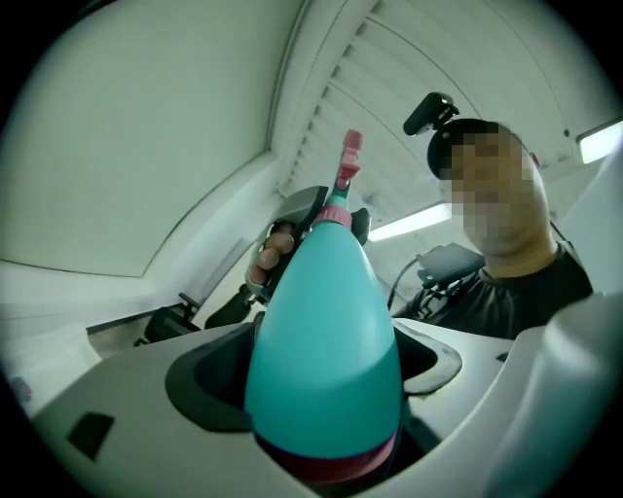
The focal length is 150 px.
[INFO] depth of point [242, 138]: 1.25 m.
[INFO] point [209, 237] or point [270, 175] farther away: Point [270, 175].
[INFO] depth of point [227, 202]: 1.59 m.
[INFO] sensor-to-point [238, 234] distance: 2.46 m.
[INFO] farther object (point [196, 227] | point [304, 178]): Point [304, 178].
[INFO] point [227, 202] ↔ point [196, 227] distance: 0.47 m.
